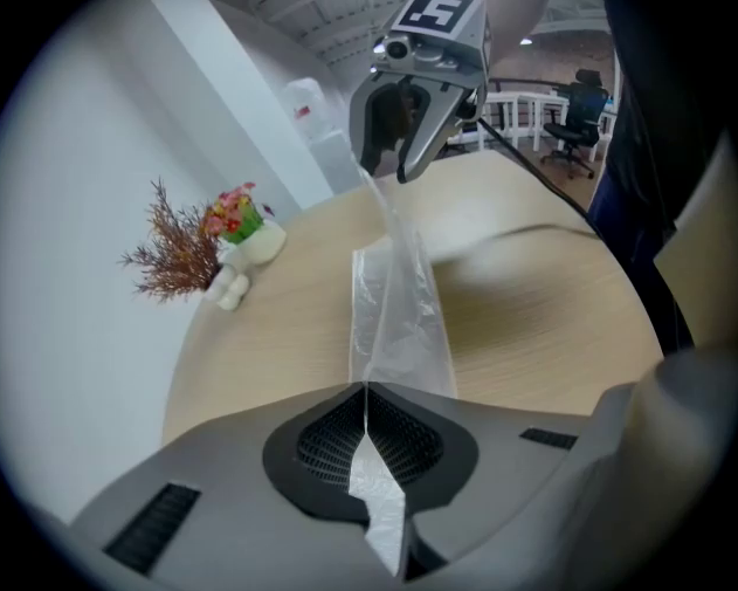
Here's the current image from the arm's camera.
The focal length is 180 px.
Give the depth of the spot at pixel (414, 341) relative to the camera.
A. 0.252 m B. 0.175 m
B
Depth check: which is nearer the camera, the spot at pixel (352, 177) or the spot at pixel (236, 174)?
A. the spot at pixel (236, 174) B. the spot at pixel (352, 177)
A
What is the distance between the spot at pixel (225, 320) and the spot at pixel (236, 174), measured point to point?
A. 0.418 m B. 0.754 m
B
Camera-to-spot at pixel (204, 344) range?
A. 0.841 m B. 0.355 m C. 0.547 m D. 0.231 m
B
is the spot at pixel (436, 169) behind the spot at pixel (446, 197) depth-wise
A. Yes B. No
A
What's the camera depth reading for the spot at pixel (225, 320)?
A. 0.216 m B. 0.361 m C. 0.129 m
B
